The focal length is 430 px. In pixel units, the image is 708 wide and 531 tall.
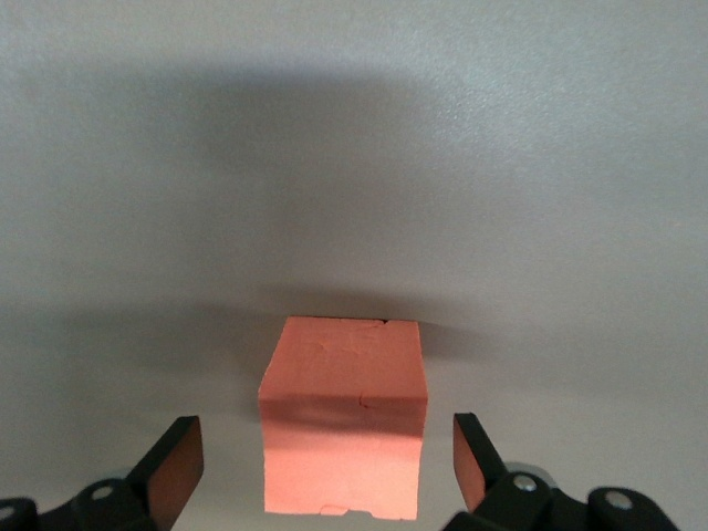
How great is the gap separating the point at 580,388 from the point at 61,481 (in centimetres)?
29.7

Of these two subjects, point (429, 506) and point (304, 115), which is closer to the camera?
point (304, 115)

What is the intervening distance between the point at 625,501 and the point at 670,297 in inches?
5.34

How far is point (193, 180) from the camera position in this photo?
18.5 centimetres

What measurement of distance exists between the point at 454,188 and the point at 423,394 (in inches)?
3.38

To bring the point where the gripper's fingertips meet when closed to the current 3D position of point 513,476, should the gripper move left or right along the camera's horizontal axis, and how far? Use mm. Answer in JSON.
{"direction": "right", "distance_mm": 51}

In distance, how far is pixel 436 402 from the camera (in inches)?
8.64

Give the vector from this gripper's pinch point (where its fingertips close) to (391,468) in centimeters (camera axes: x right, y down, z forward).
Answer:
(2.4, 1.5, -0.6)

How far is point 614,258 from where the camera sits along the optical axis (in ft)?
0.618

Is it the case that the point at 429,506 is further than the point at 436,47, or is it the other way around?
the point at 429,506

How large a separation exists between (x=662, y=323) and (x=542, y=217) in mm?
80

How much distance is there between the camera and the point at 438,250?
19.1cm

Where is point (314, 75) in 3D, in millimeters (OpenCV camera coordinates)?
(-17, -76, 168)

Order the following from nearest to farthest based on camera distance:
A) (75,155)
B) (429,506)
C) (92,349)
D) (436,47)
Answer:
1. (436,47)
2. (75,155)
3. (92,349)
4. (429,506)

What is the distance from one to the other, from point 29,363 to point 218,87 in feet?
0.581

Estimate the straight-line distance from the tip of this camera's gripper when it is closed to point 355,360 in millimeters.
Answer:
26

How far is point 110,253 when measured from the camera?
0.653 feet

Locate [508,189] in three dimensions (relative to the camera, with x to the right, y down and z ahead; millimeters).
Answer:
(64, -33, 180)

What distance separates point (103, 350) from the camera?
0.218m

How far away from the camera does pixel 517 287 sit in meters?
0.195

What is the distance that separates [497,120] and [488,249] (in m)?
0.055

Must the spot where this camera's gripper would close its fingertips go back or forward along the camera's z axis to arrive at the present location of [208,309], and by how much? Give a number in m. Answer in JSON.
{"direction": "forward", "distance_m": 0.043}

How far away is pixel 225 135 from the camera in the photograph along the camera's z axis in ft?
0.584

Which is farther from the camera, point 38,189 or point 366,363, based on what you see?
point 38,189

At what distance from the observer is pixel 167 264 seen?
200 mm

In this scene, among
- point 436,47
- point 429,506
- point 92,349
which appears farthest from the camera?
point 429,506

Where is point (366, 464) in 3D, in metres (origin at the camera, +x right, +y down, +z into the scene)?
(0.004, 0.073, 0.158)
